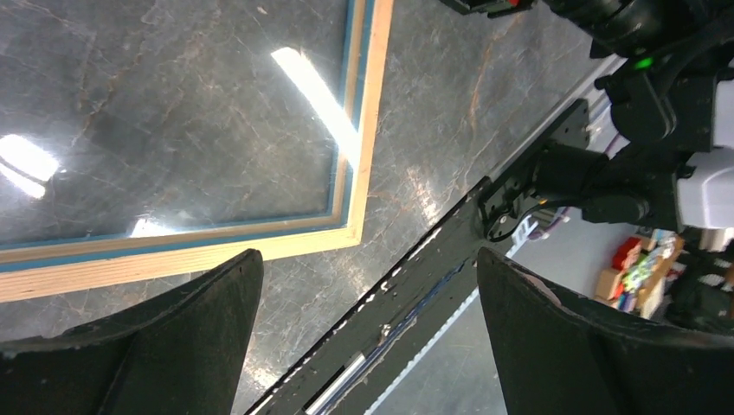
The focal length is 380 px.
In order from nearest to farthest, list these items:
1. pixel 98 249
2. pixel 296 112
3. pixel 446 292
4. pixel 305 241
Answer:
pixel 98 249 < pixel 296 112 < pixel 305 241 < pixel 446 292

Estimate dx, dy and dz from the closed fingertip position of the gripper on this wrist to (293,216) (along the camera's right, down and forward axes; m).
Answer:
(-0.053, -0.013, 0.113)

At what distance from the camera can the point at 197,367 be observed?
0.093m

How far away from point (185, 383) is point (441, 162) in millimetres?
281

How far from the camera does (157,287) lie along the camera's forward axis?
0.726 feet

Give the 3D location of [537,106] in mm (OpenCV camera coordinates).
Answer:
(175, -109, 397)

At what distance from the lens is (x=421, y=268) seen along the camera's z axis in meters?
0.363

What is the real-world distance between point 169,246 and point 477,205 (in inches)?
11.18

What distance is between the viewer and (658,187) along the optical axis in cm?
30.2

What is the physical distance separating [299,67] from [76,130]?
12.1 centimetres

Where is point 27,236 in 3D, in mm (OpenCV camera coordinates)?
(-165, 13, 177)

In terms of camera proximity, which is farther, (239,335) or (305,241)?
(305,241)

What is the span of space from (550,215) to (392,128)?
28.7 centimetres

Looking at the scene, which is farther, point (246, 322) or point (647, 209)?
point (647, 209)

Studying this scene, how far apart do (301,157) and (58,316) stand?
0.159m

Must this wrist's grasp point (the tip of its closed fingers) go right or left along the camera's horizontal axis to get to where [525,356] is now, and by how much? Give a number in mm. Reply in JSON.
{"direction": "right", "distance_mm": 43}

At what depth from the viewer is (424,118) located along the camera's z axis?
30.6cm

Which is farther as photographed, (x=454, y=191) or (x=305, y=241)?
(x=454, y=191)

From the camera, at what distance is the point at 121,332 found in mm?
70

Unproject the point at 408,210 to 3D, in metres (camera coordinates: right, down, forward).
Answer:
(0.031, 0.001, 0.329)

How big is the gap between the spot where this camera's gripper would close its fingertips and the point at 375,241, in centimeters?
16.8

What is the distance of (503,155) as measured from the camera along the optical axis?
38.7cm

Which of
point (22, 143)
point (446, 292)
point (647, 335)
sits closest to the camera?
point (647, 335)

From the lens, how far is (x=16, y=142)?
0.541ft

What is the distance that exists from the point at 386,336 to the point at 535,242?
24.7 cm

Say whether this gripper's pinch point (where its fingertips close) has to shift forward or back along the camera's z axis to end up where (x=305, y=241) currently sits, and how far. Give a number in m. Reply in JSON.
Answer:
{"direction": "forward", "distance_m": 0.119}

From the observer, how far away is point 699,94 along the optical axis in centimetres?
24.3
